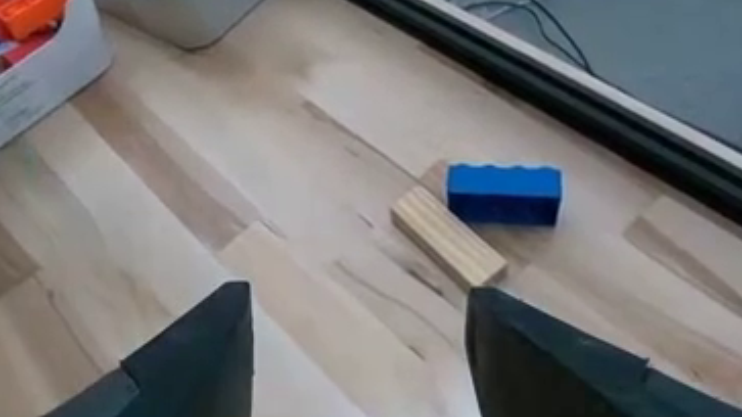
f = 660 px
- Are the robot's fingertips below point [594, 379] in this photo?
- no
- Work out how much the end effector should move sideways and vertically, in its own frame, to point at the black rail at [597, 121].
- right 17.6 cm; down 4.4 cm
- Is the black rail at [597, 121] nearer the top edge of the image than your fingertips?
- yes
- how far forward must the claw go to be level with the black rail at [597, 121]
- 30.8 cm
